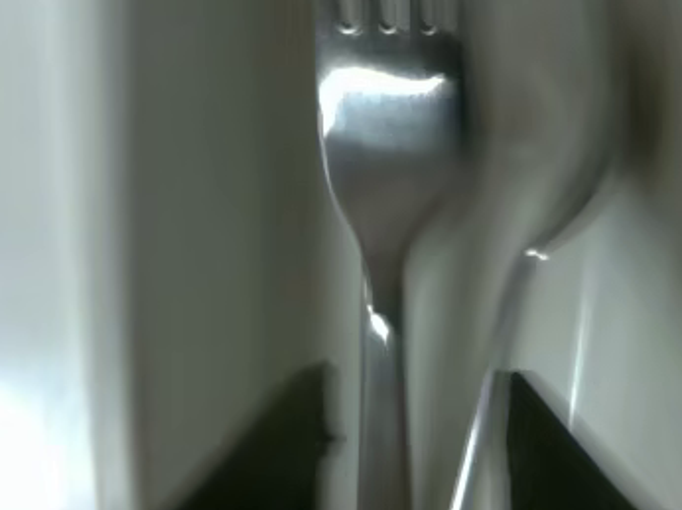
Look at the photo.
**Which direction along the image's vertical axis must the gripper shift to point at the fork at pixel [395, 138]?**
That's a move up.

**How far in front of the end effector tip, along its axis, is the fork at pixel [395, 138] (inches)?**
1.7 inches or so.

